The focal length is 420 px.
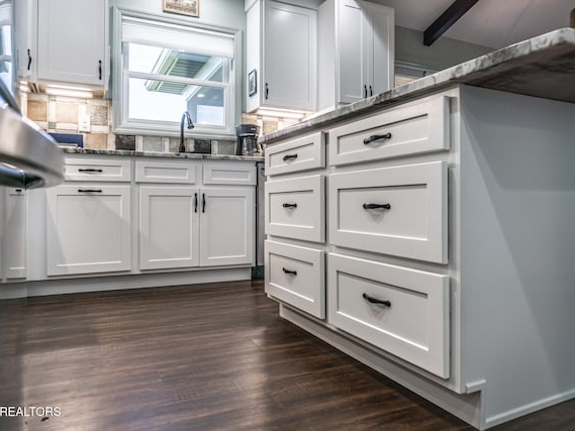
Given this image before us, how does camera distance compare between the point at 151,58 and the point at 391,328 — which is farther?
the point at 151,58

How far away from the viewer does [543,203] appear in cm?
115

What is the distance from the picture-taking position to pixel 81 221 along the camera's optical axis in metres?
2.77

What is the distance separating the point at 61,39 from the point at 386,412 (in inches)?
126

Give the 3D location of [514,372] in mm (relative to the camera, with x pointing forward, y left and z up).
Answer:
(1111, -613, -425)

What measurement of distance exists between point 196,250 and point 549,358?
93.7 inches

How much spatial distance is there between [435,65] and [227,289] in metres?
3.70

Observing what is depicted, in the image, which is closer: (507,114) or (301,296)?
(507,114)

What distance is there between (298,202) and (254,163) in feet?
5.08

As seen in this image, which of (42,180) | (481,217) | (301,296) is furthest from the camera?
(301,296)

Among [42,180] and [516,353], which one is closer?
[42,180]

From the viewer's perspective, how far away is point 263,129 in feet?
13.2

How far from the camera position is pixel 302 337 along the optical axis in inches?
70.8

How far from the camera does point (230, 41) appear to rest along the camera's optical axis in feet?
12.7

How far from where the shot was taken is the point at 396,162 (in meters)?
1.23

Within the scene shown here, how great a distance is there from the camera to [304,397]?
1238mm

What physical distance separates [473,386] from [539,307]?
0.31m

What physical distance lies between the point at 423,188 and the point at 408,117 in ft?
0.70

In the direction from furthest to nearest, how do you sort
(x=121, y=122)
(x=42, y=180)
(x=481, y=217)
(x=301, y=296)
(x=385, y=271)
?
(x=121, y=122) > (x=301, y=296) > (x=385, y=271) > (x=481, y=217) > (x=42, y=180)

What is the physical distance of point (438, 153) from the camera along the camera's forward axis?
3.56 feet

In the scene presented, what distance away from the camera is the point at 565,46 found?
85 cm

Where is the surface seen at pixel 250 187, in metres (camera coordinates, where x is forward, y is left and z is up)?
(3.27, 0.29, 0.22)

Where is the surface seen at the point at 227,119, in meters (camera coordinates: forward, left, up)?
(3.83, 0.55, 0.88)
